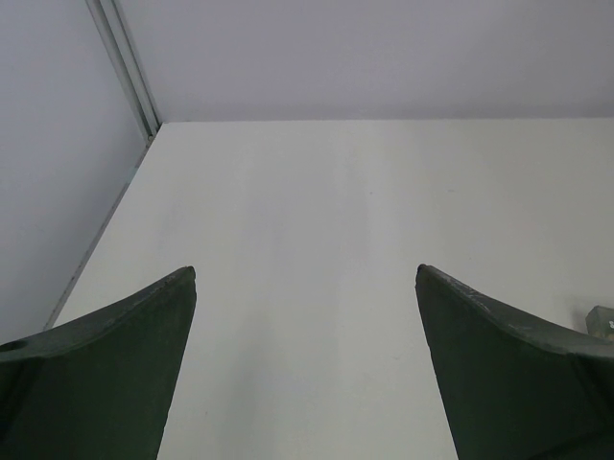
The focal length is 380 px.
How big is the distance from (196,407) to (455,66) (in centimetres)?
55.6

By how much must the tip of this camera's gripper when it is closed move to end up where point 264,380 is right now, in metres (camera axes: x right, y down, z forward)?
(-0.040, 0.116, 0.188)

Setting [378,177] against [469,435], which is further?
[378,177]

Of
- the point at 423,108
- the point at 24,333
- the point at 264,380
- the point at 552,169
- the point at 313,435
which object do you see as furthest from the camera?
the point at 423,108

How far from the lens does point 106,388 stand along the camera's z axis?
0.090m

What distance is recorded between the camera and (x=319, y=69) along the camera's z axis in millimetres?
565

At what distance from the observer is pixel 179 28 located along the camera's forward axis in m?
0.529

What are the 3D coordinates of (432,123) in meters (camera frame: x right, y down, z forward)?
(0.197, -0.177, 0.603)

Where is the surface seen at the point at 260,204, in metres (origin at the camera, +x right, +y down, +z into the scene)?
(-0.065, -0.037, 0.491)

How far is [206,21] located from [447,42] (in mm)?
341

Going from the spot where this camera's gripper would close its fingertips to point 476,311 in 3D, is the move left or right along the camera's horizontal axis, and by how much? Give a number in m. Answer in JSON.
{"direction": "right", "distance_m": 0.044}

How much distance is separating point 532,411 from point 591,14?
2.057 ft

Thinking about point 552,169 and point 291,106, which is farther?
point 291,106

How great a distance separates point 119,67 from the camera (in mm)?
547

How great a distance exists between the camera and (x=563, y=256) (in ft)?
1.361

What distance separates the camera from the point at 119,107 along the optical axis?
556mm

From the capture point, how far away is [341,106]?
60.7 cm

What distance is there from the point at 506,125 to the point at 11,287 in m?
0.693

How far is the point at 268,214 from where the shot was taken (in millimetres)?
479

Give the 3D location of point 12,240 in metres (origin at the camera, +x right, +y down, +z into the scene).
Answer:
(-0.308, 0.007, 0.384)

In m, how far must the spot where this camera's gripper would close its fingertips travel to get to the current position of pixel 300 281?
0.261

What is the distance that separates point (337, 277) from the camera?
0.410 meters

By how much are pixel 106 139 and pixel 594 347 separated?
0.595 metres

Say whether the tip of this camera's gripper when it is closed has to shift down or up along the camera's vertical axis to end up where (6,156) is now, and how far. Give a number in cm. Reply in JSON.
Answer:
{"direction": "up", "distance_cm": 9.4}

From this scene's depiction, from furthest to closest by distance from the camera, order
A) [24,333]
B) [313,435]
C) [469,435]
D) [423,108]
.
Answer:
[423,108], [24,333], [313,435], [469,435]

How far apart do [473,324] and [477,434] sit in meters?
0.029

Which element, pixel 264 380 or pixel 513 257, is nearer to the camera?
pixel 264 380
